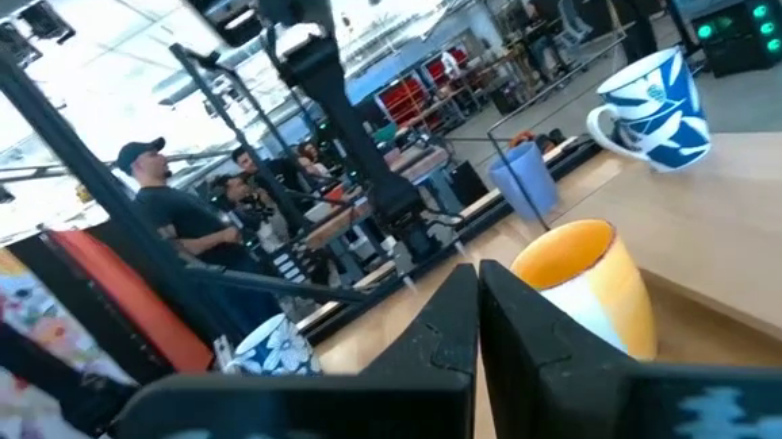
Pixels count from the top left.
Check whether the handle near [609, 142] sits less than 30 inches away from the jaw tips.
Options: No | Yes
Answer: Yes
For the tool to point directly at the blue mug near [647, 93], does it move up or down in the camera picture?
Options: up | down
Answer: up
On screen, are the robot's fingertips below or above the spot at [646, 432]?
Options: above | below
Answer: above
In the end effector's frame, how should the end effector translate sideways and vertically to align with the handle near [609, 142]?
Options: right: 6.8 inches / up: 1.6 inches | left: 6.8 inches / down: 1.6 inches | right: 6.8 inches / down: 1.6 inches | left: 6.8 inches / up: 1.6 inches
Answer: right: 6.8 inches / down: 1.6 inches
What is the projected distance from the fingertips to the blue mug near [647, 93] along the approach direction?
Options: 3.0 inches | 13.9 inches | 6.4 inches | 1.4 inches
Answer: 13.9 inches
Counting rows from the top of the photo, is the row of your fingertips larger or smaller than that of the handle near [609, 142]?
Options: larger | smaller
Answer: larger
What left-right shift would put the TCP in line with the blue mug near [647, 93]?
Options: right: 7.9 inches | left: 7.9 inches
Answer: right: 7.9 inches
